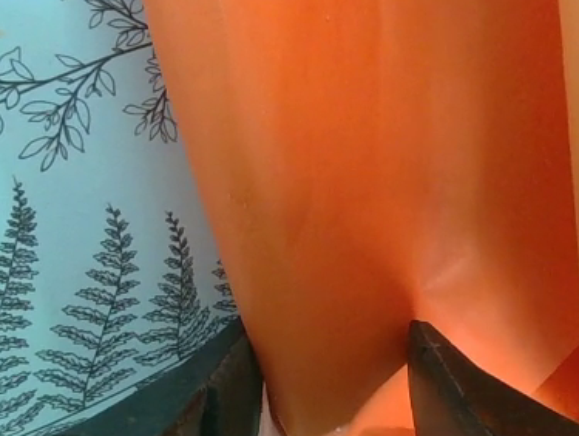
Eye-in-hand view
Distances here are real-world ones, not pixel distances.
The segment joining the spot at (44, 173) and the spot at (365, 181) has a length of 0.067 m.
From the lens, the spot at (44, 173) is about 0.118 m away.
The range from the camera to the spot at (365, 181) is 0.138 m.
